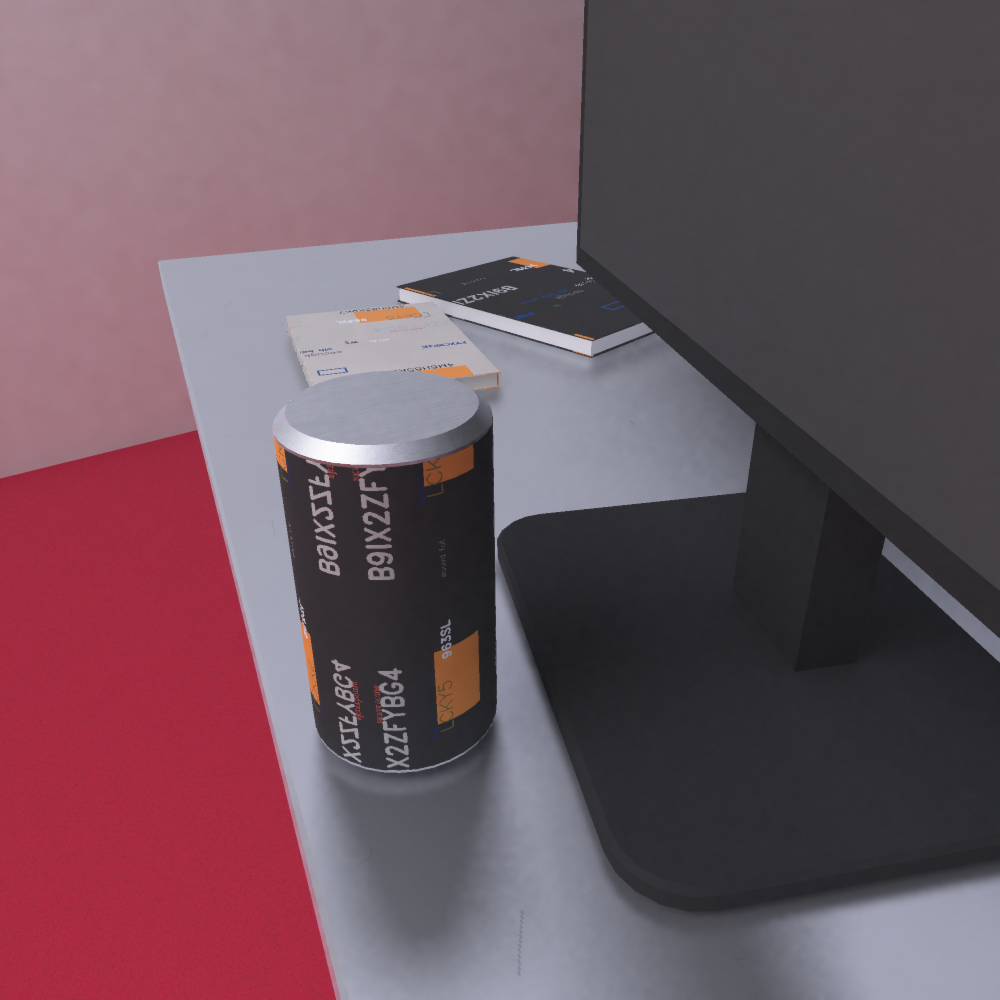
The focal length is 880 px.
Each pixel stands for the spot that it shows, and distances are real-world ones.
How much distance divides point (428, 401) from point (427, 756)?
117mm

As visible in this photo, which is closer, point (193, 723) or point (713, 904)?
point (713, 904)

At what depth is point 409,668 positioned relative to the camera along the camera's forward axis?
0.894 feet

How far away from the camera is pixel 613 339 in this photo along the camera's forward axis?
677mm

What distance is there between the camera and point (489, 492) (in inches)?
10.62

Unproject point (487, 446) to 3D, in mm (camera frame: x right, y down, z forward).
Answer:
(-4, -16, 261)

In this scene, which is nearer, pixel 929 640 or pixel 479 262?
pixel 929 640

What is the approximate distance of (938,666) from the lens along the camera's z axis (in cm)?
32.9

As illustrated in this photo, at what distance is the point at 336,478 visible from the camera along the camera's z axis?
242 millimetres

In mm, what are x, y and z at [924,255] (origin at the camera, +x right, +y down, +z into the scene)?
(105, -60, 217)

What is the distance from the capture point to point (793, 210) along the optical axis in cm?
27.6

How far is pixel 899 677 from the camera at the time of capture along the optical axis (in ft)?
1.062

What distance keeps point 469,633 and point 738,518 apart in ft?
0.645

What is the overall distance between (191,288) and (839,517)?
0.716 metres

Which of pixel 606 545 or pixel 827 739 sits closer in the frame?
pixel 827 739

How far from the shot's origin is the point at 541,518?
429 mm

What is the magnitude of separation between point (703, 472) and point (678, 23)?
0.230 m

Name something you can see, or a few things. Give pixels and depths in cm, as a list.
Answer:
- can (393, 563): 25.4 cm
